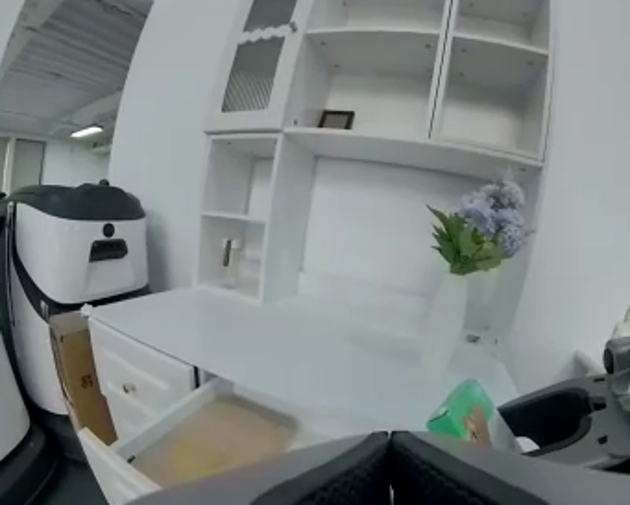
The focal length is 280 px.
Q: Which sits closer to the camera, the green box at 466,413 or the point at 152,248, in this frame?
(A) the point at 152,248
(B) the green box at 466,413
A: (B) the green box at 466,413
Q: Say the depth of the drawer at 187,437.
(A) 0.131 m
(B) 0.374 m
(C) 0.263 m
(D) 0.185 m
A: (B) 0.374 m
Q: The point at 399,270 — depth?
(A) 0.928 m
(B) 0.617 m
A: (A) 0.928 m
Q: Looking at this photo, what's the depth of the point at 122,306?
(A) 0.179 m
(B) 0.359 m
(C) 0.719 m
(D) 0.089 m
A: (C) 0.719 m
Q: What depth does the camera see the point at 231,100 at?
(A) 1.865 m
(B) 0.886 m
A: (B) 0.886 m
Q: From the camera, how far is the point at 549,87?
(A) 0.150 m
(B) 0.227 m
(C) 0.344 m
(D) 0.522 m
A: (D) 0.522 m
